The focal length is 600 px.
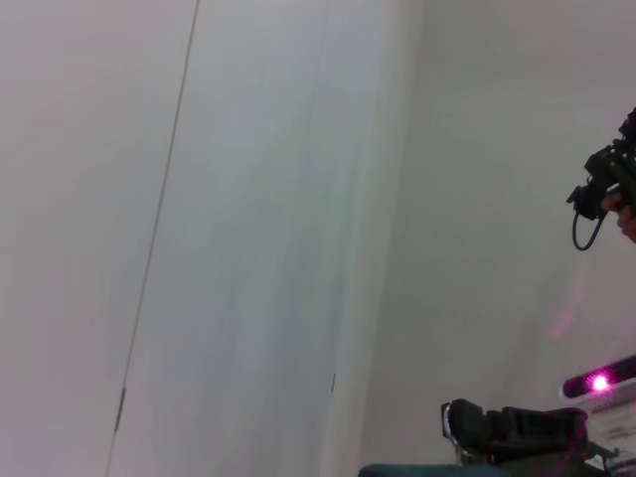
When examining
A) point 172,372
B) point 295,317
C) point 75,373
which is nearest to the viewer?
point 75,373

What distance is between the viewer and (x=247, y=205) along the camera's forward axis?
0.843 metres

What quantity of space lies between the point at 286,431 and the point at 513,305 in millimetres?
819

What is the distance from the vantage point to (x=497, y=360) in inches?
63.85

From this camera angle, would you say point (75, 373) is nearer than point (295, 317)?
Yes

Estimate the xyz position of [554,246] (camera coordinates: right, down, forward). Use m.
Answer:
(0.649, 0.013, 1.636)

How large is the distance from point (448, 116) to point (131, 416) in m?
1.371

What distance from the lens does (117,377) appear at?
616 millimetres

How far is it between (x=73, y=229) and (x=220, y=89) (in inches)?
11.35

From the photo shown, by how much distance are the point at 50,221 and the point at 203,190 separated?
9.45 inches

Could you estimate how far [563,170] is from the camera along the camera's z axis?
1659 millimetres

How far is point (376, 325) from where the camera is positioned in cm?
168.4

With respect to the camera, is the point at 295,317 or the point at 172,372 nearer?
the point at 172,372

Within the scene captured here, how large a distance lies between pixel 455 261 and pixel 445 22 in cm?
71.8

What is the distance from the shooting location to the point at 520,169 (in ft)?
5.531

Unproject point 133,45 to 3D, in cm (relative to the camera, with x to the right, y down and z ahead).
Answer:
(-17.1, -18.9, 58.6)

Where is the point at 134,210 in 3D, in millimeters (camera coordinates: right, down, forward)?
(-179, -32, 611)

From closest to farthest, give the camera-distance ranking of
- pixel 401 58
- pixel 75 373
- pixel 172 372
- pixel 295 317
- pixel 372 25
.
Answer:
pixel 75 373 → pixel 172 372 → pixel 295 317 → pixel 372 25 → pixel 401 58

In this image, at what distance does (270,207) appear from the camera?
0.914 m

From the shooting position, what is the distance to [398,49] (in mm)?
1559

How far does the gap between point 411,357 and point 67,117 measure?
1.322 m

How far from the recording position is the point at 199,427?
0.788 metres

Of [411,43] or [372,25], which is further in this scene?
[411,43]
